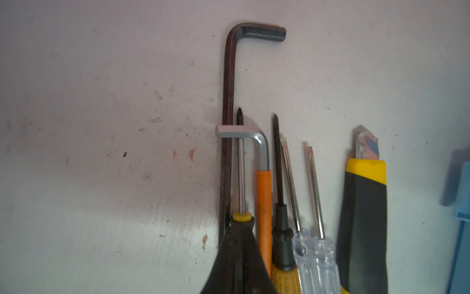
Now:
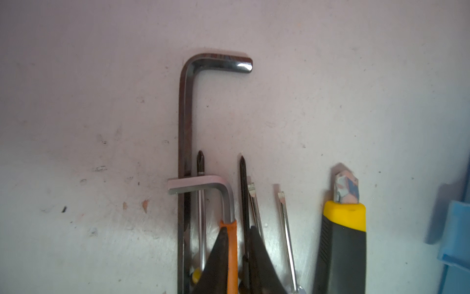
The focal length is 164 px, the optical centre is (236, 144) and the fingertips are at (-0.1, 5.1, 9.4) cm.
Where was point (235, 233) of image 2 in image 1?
[270, 181]
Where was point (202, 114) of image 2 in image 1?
[241, 76]
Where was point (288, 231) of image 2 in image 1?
[316, 182]
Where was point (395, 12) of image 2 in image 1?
out of view
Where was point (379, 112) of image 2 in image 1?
[395, 81]
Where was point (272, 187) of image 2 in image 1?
[301, 144]
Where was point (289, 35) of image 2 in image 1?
[315, 11]
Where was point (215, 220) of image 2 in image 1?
[252, 170]
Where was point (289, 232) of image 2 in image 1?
[317, 183]
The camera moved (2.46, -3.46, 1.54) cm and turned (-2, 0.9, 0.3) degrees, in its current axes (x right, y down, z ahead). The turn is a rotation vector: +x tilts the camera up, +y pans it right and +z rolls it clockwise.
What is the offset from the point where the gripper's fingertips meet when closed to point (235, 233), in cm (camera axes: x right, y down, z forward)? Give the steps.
In image 1: (270, 181)
Lens distortion: small
Without the rotation = (270, 181) rotated by (2, -0.9, -0.3) degrees = (267, 175)
Disparity in y = 175 - 233 = -58 px
Pixels from centre = 175 - 144 = 31 px
Depth = (focal length * move down - pixels from centre * move ahead) / disparity = (164 * (-3.46) - 31 * 1.54) / (-58) = (-567.44 - 47.74) / (-58) = -615.18 / (-58) = 10.6 cm
Right of the camera: about -0.1 cm
Down from the camera: about 5.4 cm
Offset = (right, down, depth) - fingertips = (-0.1, 5.4, 10.6) - (-0.1, 5.1, 9.4) = (0.0, 0.3, 1.2) cm
Would the fingertips close on that exact spot? maybe
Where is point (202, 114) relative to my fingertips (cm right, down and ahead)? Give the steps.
In image 1: (241, 76)
Lens distortion: small, but non-square pixels can throw off triangulation
Estimated depth: about 11.0 cm
Right of the camera = (x - centre x) * depth / focal length = (202 - 236) * 11.0 / 164 = -2.3 cm
Down from the camera = (y - centre y) * depth / focal length = (114 - 144) * 11.0 / 164 = -2.0 cm
Offset = (right, down, depth) - fingertips = (-2.3, -2.0, 11.0) - (-0.1, 5.1, 9.4) = (-2.2, -7.1, 1.6) cm
Would the fingertips close on that exact spot? no
